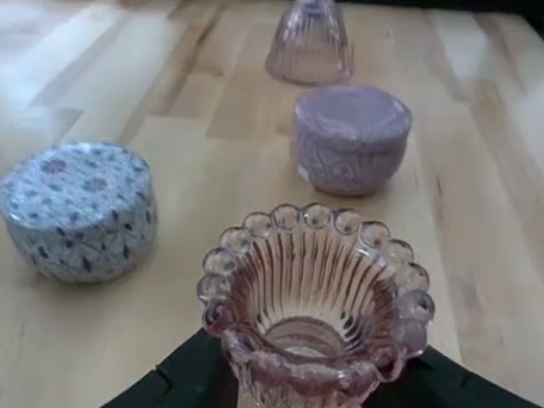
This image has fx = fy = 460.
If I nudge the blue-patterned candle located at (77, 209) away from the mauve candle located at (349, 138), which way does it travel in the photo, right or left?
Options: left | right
left
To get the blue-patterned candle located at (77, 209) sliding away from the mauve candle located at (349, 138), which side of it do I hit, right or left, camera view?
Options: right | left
right
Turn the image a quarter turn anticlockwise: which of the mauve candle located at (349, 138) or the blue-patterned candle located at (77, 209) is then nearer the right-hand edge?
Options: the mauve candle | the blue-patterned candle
the blue-patterned candle
